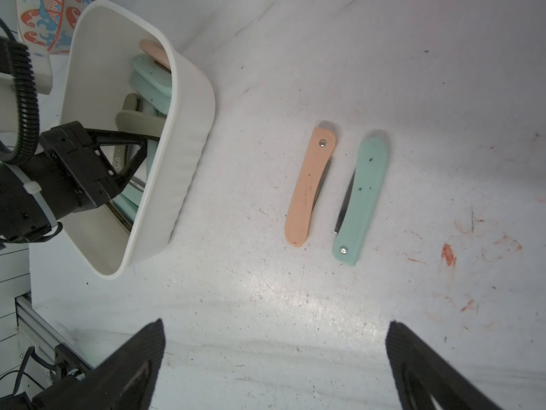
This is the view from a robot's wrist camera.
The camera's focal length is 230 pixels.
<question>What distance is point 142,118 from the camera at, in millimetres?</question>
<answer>Around 266 mm.</answer>
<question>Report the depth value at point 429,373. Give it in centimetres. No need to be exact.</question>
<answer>Around 7 cm.</answer>
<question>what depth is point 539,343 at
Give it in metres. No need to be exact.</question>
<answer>Around 0.15 m.</answer>
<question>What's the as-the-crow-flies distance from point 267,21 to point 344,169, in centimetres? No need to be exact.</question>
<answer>Around 15 cm.</answer>
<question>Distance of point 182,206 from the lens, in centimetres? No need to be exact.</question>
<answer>Around 28 cm.</answer>
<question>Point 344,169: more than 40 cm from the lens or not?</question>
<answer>No.</answer>
